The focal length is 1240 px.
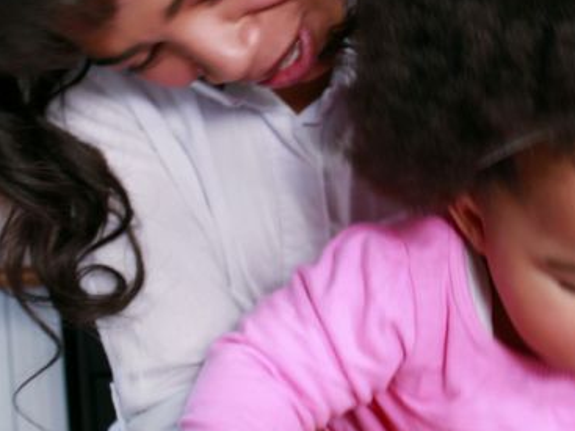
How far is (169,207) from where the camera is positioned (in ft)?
3.92

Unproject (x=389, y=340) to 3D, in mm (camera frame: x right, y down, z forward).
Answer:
(78, 95, 959)

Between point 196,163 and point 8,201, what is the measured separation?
189 mm

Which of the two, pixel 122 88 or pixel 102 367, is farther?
pixel 102 367

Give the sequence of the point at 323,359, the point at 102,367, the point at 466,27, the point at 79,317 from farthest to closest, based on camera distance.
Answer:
1. the point at 102,367
2. the point at 79,317
3. the point at 323,359
4. the point at 466,27

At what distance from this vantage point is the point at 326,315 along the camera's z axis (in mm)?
962

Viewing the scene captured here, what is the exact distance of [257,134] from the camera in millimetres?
1233

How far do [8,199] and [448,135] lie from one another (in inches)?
21.0

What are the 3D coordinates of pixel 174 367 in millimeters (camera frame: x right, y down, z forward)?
(-103, 137, 1137)

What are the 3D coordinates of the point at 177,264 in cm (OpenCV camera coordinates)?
(-10, 5, 117)

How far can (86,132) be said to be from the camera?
3.98ft

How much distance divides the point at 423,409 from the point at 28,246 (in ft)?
1.48

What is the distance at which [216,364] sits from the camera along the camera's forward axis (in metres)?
0.96

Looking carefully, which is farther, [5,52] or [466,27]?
[5,52]

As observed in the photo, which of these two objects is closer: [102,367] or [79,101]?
[79,101]

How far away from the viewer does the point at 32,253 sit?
47.8 inches

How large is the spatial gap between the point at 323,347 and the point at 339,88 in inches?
9.9

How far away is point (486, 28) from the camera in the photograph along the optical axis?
2.56 ft

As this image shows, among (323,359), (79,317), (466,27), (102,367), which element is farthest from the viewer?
(102,367)

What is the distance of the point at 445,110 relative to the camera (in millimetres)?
822

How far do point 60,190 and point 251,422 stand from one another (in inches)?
14.3

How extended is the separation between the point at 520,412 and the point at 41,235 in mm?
497

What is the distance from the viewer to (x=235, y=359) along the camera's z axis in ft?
3.13
